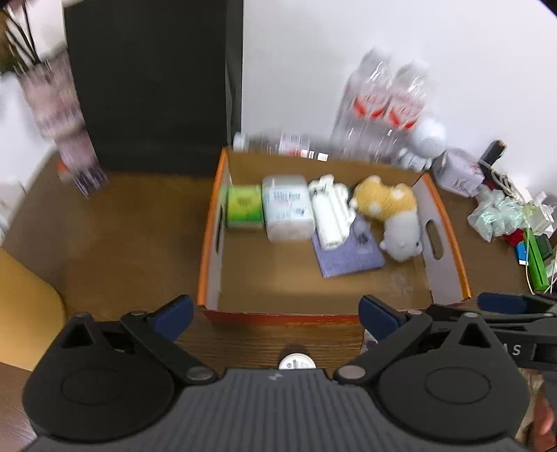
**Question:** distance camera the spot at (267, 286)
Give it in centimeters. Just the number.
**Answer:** 32.0

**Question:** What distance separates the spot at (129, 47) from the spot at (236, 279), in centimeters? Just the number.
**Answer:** 33.1

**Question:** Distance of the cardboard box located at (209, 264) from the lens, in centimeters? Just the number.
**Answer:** 25.7

